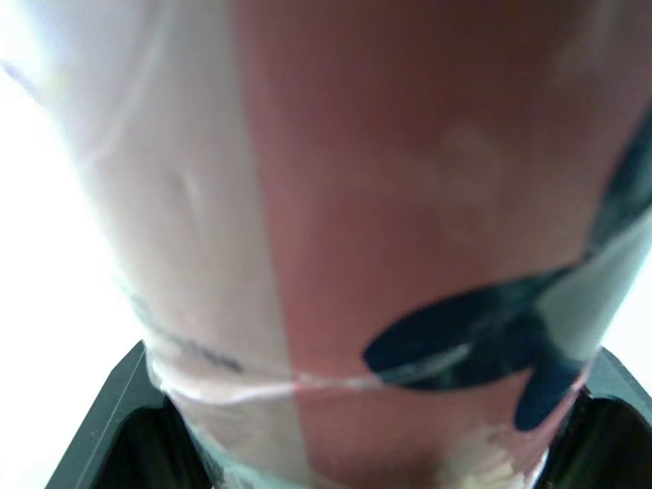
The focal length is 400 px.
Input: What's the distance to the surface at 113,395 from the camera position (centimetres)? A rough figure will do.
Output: 6 centimetres
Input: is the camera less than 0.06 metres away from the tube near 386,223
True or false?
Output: true
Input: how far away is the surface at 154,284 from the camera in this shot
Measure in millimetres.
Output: 58 millimetres
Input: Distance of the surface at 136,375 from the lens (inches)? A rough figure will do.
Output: 3 inches
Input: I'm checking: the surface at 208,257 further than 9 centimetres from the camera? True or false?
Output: false
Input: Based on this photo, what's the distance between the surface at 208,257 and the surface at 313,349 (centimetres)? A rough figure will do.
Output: 2 centimetres
